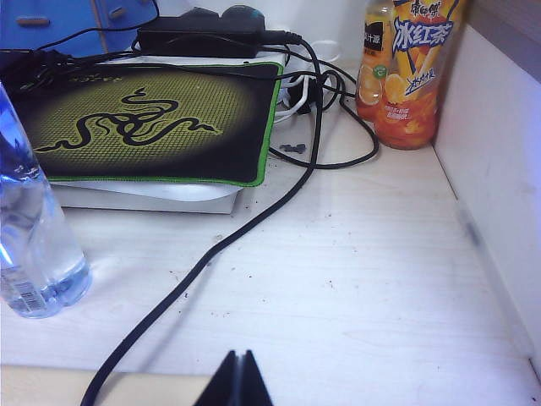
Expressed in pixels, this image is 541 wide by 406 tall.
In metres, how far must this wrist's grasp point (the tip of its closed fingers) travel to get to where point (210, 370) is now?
0.155

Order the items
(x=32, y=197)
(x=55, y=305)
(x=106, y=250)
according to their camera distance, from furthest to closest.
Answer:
1. (x=106, y=250)
2. (x=55, y=305)
3. (x=32, y=197)

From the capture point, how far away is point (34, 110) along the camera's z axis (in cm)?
38.2

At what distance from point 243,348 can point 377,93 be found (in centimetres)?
33.0

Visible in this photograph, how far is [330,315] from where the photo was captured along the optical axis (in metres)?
0.262

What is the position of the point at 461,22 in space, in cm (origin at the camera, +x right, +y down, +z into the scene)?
(17.5, -16.8, 36.2)

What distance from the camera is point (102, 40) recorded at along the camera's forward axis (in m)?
0.489

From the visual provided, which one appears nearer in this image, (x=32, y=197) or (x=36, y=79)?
(x=32, y=197)

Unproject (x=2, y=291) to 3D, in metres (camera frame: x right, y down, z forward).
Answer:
(-0.168, 0.055, 0.238)

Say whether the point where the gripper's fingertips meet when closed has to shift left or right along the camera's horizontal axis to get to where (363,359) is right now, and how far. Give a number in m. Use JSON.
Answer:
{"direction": "right", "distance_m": 0.063}

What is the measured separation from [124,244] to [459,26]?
0.362 metres

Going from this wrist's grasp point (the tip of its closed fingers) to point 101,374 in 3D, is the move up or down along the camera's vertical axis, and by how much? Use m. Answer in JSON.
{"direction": "down", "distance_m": 0.063}

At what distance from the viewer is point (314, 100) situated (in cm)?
49.0

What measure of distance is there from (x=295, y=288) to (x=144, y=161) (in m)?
0.151

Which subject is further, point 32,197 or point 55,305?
point 55,305

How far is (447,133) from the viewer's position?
0.390m

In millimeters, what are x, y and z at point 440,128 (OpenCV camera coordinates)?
(175, -78, 409)

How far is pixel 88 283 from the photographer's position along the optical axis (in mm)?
282

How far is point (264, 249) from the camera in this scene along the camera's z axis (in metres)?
0.311

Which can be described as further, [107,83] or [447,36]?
[107,83]

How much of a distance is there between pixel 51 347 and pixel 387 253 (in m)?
0.245

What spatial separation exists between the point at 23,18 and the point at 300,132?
37.4 centimetres

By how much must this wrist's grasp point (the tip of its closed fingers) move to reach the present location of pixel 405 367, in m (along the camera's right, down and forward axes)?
(0.087, 0.063, 0.137)

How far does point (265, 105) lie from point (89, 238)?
0.646 feet

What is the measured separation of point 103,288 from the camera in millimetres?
281

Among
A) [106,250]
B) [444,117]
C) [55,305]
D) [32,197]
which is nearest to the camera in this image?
[32,197]

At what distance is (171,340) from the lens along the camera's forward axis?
249 mm
